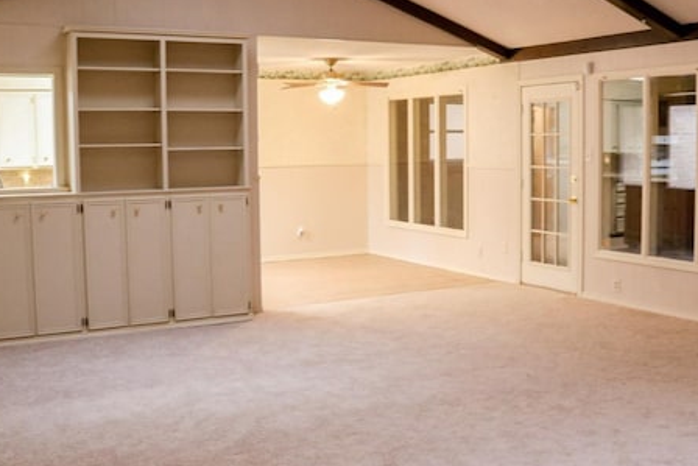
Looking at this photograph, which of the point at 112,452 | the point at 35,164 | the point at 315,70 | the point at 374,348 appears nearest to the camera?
the point at 112,452

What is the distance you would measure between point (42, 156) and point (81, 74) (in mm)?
1409

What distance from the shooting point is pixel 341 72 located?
10.2m

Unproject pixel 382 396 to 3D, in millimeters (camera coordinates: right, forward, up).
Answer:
(194, 4617, -946)

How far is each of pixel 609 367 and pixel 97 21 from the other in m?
4.56

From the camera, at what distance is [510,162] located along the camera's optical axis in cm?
826

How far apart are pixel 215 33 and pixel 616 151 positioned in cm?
371

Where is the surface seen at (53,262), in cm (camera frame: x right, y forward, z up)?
(-222, 596, -22)

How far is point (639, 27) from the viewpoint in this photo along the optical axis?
6.55m

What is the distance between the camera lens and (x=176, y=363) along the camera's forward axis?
5.37 m

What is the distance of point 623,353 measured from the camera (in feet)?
18.0

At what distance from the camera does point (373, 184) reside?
10660 millimetres

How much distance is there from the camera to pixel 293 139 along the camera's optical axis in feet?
33.6

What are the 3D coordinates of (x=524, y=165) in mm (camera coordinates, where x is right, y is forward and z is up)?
(1797, 8065, 688)

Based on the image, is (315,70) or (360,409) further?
(315,70)

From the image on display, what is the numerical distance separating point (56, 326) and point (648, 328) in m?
4.56

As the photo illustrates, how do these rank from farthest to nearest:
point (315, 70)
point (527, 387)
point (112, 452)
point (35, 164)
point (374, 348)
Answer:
point (315, 70) → point (35, 164) → point (374, 348) → point (527, 387) → point (112, 452)

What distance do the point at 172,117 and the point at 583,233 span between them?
12.8 feet

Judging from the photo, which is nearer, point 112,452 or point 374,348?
point 112,452

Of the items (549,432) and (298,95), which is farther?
(298,95)

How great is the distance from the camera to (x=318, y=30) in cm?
696

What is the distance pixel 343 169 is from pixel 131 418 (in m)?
6.61

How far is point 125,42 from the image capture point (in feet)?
21.0
